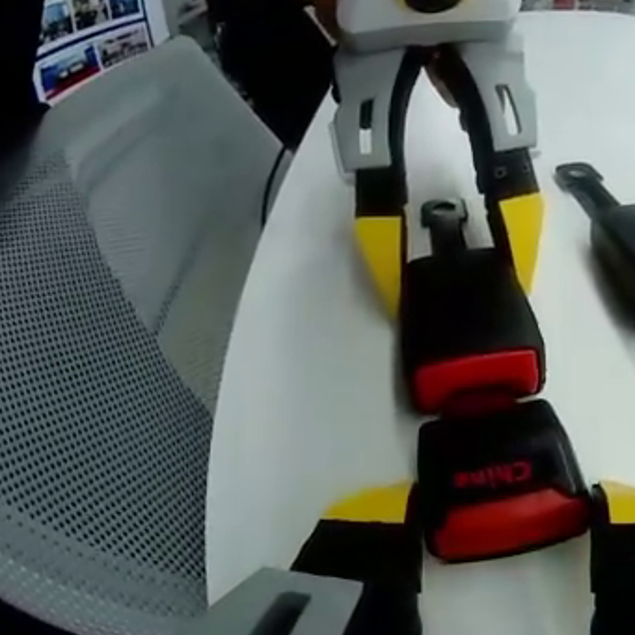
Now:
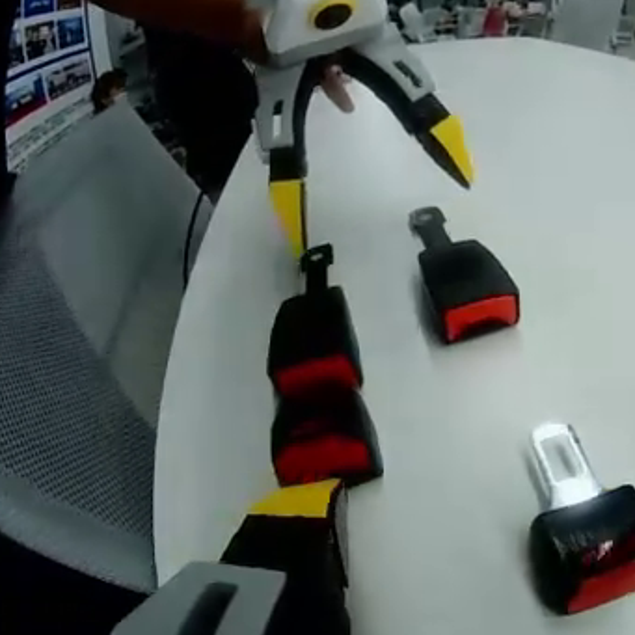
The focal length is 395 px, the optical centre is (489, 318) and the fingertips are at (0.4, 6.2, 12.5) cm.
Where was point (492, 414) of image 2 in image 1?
out of view
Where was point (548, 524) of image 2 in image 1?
out of view
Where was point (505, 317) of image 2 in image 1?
out of view
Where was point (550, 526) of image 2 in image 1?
out of view
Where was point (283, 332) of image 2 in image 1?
[418, 312]
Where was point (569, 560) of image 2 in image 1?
out of view
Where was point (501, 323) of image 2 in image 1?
out of view
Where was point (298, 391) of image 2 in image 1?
[454, 402]
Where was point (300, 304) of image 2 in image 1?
[436, 270]
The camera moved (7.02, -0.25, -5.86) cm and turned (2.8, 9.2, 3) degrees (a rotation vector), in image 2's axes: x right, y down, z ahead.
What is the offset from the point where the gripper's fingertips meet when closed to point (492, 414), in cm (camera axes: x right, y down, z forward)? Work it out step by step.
In image 1: out of view, so can't triangulate
Depth: about 20.6 cm
Right of the camera = (x - centre x) * depth / focal length = (492 - 489) * 20.6 / 395 = 0.2 cm
Down from the camera = (y - centre y) * depth / focal length = (414 - 318) * 20.6 / 395 = 5.0 cm
From the fingertips = (right, down, depth) - fingertips = (0.2, 5.0, 20.6) - (0.4, 6.2, 12.5) = (-0.2, -1.2, 8.1) cm
Between the fingers? no
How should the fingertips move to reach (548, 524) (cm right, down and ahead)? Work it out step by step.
In image 1: out of view, so can't triangulate
Depth: about 13.8 cm
Right of the camera: about 2.3 cm
Down from the camera: about 8.0 cm
From the fingertips = (right, down, depth) - fingertips = (2.3, 8.0, 13.8) - (0.4, 6.2, 12.5) = (1.9, 1.8, 1.3) cm
Between the fingers? no
